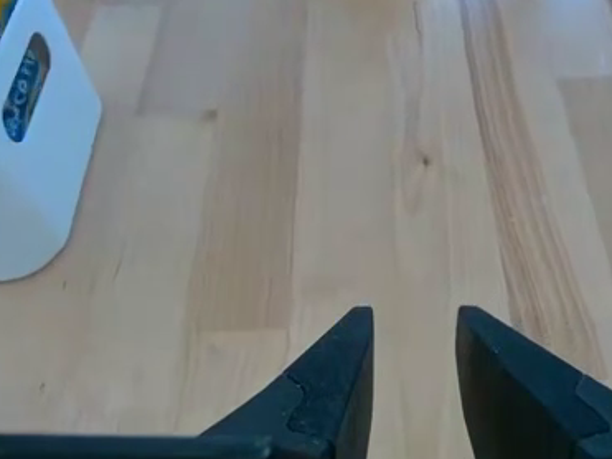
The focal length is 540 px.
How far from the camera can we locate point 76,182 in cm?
28.3

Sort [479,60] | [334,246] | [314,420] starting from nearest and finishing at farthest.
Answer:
1. [314,420]
2. [334,246]
3. [479,60]

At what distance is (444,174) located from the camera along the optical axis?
0.26 m

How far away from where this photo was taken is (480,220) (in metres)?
0.24

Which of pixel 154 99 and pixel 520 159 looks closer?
pixel 520 159

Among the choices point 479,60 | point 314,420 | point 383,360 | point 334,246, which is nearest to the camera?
point 314,420

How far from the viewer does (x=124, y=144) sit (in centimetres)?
30.3

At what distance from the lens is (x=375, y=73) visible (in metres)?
0.30

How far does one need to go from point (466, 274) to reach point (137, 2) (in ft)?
0.94

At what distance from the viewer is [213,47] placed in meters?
0.34

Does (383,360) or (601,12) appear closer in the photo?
(383,360)

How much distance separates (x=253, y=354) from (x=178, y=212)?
3.38 inches

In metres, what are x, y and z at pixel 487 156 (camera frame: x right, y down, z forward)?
(0.092, -0.037, 0.264)

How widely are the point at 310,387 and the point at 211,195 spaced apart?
0.702ft

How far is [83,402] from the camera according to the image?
0.23 meters

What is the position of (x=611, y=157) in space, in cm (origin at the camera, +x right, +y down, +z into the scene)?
(15.3, -3.6, 25.2)

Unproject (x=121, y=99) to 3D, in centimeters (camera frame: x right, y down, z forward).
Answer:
(-10.6, -7.5, 32.2)

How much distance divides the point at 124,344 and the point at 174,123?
12.7 centimetres

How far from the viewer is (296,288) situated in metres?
0.24

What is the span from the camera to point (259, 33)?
13.24 inches

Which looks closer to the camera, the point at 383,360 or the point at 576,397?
the point at 576,397

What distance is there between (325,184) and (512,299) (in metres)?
0.11

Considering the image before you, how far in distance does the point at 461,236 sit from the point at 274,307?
91 millimetres
